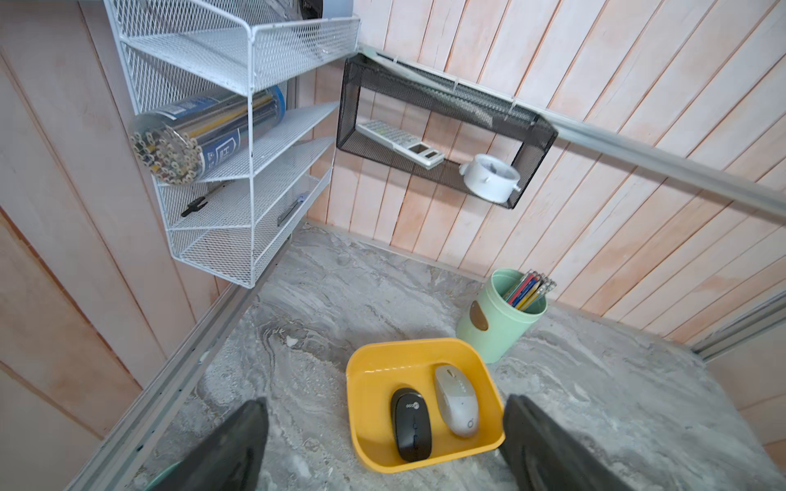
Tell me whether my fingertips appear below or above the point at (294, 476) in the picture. above
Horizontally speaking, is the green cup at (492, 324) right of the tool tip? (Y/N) Y
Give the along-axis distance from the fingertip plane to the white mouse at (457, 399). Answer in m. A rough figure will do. 0.23 m
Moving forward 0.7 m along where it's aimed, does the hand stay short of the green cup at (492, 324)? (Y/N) N
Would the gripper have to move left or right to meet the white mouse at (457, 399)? right
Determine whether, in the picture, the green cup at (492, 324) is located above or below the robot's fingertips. above
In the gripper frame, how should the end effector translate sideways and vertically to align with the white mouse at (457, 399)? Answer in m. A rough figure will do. right 0.11 m, down 0.30 m
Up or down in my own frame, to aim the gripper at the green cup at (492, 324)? down
